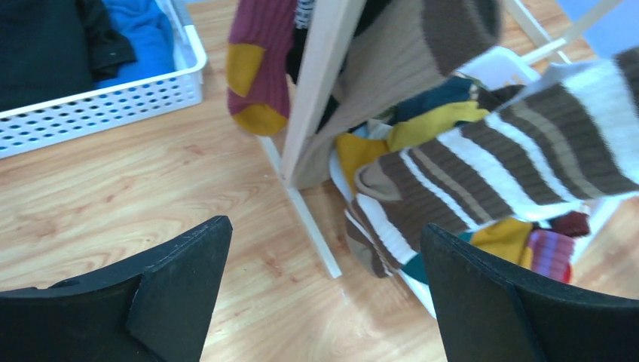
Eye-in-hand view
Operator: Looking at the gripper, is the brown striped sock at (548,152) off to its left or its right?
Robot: Right
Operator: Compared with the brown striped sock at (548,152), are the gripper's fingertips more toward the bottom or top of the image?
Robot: Bottom
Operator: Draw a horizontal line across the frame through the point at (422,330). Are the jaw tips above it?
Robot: Yes
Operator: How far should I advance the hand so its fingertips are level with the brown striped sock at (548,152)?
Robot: 28 mm
